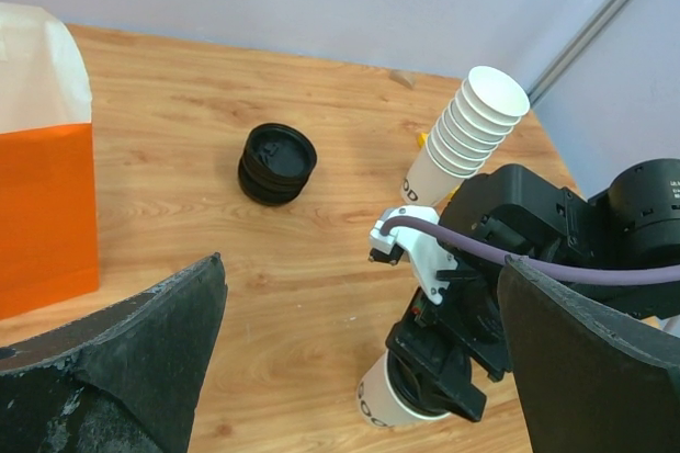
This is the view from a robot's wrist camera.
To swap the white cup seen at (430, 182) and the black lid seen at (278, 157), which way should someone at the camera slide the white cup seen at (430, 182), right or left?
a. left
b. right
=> a. left
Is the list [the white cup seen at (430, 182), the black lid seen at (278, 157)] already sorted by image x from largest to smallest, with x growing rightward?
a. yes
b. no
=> a. yes
